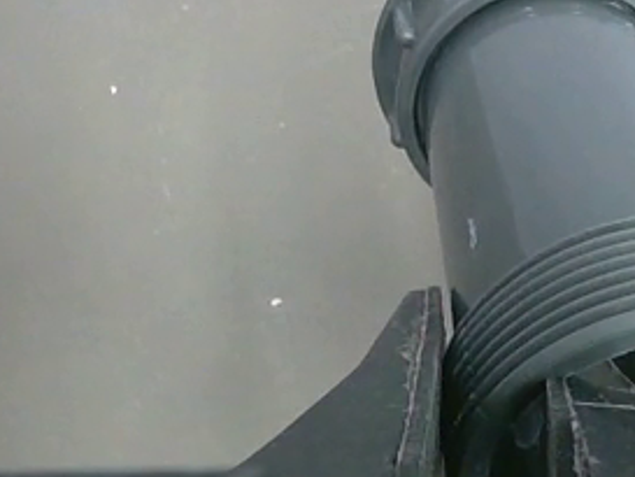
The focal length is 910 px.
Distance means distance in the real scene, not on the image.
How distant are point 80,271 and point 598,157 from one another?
10.01 inches

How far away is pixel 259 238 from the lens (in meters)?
0.37

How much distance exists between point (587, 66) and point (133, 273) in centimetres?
23.8

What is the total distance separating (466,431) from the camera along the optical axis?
109 mm

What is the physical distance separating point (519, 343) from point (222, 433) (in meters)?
0.24

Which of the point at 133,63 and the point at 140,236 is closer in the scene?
the point at 140,236

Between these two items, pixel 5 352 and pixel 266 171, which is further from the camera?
pixel 266 171

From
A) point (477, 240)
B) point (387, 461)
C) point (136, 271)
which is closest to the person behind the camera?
point (387, 461)

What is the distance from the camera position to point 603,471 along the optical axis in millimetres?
76

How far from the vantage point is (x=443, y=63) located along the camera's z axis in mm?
165

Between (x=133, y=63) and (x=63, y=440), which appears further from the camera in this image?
(x=133, y=63)

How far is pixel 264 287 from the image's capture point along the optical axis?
0.36 metres

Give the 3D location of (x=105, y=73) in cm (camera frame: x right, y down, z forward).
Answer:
(-8.2, -6.6, 38.1)

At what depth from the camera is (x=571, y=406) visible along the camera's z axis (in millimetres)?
95

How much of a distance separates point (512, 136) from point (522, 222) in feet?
0.06

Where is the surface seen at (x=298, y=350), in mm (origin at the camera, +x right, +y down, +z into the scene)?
(-6, 42, 356)

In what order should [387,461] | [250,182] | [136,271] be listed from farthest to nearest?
[250,182] > [136,271] > [387,461]

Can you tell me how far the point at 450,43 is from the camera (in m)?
0.17

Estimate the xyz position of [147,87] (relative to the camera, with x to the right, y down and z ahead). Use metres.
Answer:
(-0.067, -0.061, 0.383)

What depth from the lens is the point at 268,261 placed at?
1.205ft

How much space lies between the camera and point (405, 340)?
0.12 m

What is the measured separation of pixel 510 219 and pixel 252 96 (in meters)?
0.28

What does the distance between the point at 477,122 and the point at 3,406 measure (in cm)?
23.1
